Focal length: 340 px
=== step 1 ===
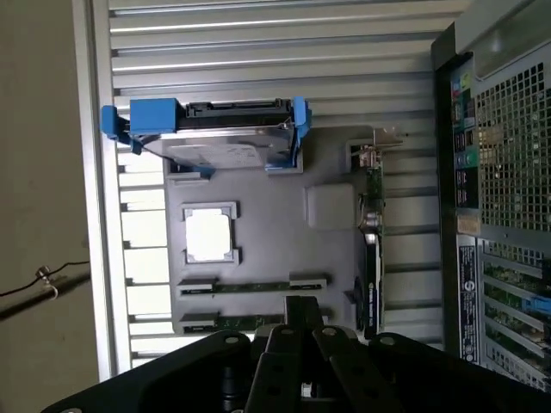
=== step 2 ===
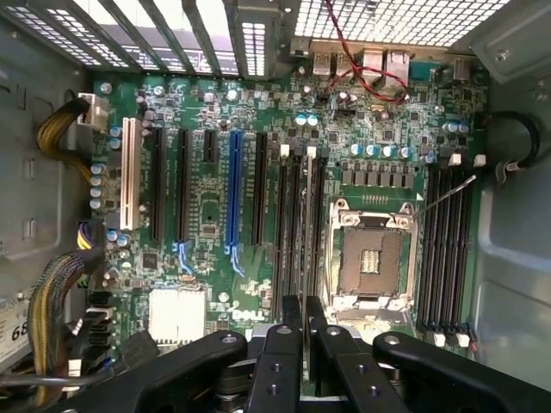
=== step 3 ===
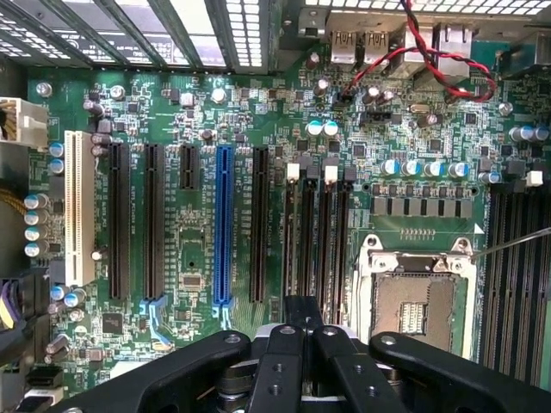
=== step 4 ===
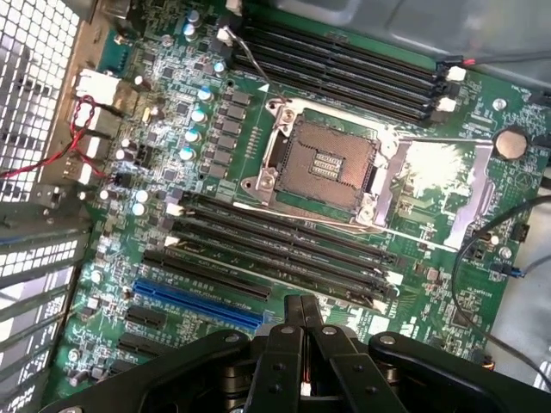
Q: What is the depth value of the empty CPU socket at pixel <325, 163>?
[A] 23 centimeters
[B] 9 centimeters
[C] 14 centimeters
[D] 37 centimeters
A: [A]
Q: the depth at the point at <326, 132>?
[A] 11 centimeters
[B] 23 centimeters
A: [B]
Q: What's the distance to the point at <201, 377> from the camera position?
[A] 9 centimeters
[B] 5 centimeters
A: [A]
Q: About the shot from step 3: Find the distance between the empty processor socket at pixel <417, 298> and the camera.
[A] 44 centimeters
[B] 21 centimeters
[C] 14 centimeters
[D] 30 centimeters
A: [B]
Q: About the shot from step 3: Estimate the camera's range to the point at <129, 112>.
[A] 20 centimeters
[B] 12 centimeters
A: [A]
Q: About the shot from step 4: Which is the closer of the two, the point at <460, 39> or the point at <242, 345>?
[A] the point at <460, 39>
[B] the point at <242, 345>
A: [B]
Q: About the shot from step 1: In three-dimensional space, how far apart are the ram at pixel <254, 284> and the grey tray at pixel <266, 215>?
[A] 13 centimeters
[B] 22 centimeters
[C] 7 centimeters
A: [C]
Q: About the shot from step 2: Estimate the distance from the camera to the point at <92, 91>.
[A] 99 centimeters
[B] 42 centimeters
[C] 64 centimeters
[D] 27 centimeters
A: [D]
